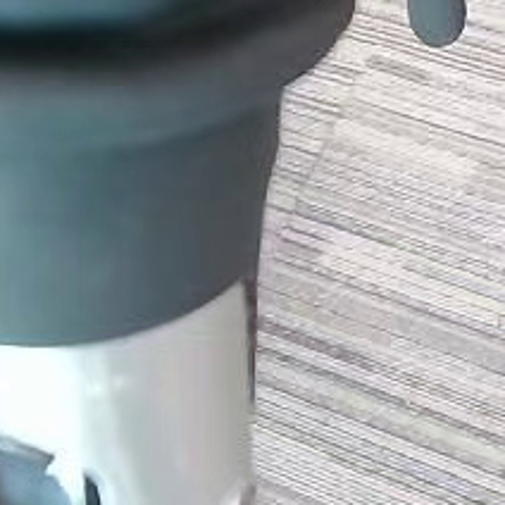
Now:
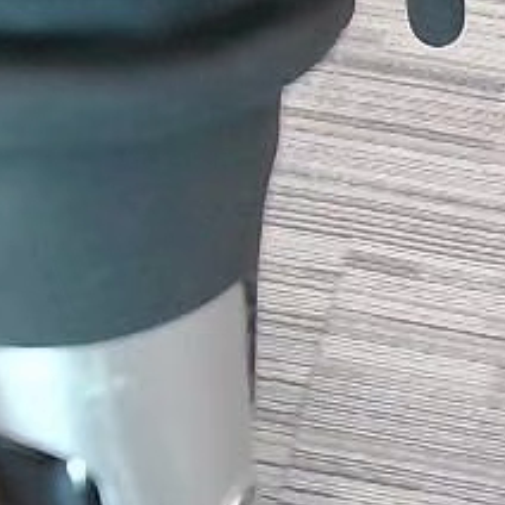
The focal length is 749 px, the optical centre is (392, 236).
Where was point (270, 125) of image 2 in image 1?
on the gripper
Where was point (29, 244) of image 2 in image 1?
on the gripper
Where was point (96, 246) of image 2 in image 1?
on the gripper
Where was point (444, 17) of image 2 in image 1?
on the gripper
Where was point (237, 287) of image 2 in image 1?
on the gripper
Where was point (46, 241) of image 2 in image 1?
on the gripper
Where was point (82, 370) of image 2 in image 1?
on the gripper
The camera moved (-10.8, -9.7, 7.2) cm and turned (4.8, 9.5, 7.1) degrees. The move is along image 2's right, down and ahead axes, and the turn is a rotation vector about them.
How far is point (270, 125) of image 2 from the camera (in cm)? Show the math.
Match in image 1: it moves with the camera, so can't triangulate
Estimated depth ≈ 6.2 cm
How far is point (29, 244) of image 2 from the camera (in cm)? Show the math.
Match in image 1: it moves with the camera, so can't triangulate
Estimated depth ≈ 5.3 cm
